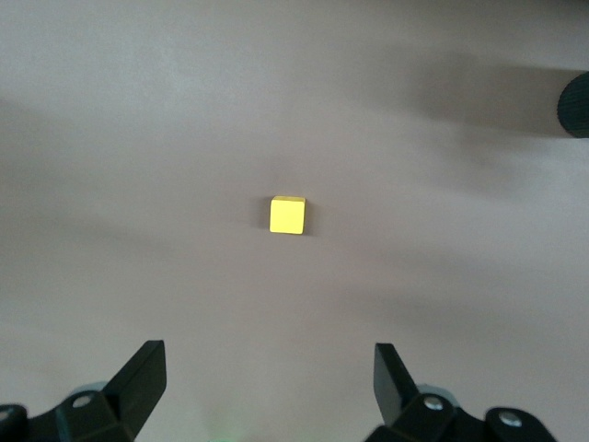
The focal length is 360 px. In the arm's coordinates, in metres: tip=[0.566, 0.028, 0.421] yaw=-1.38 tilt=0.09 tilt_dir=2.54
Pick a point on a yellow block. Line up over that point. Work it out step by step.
Yellow block: at (287, 209)
Going straight down, the gripper lands at: (302, 218)
Error right in the picture: about -0.022 m
Error up in the picture: about 0.013 m
Picture right, in the arm's axes = (cos(yaw), sin(yaw)) = (cos(-1.38), sin(-1.38)) = (0.190, -0.982)
Picture up, in the arm's axes = (-sin(yaw), cos(yaw)) = (0.982, 0.190)
Move = error right * picture right + error up * picture up = -0.022 * (0.190, -0.982) + 0.013 * (0.982, 0.190) = (0.009, 0.024) m
Target = tip + move = (0.566, 0.028) + (0.009, 0.024) = (0.575, 0.052) m
Distance to move = sqrt(0.009^2 + 0.024^2) = 0.026 m
Lined up before moving (within 0.02 m)? 0.026 >= 0.02, so no
